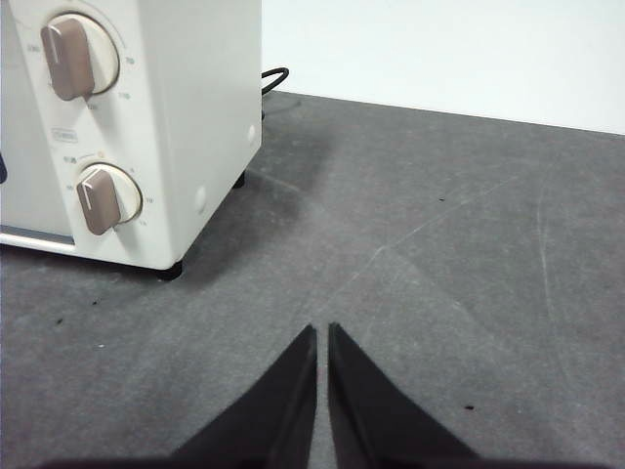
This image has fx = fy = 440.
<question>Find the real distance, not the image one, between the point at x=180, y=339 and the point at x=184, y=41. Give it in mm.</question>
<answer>169 millimetres.</answer>
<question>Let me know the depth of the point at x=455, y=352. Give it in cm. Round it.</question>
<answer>27 centimetres.</answer>
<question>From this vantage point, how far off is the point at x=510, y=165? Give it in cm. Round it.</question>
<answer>53 centimetres.</answer>
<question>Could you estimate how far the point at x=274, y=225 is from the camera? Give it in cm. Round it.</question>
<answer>38 centimetres.</answer>
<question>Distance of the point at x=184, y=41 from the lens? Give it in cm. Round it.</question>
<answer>24 centimetres.</answer>
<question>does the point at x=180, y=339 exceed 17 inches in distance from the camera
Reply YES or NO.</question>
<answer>NO.</answer>
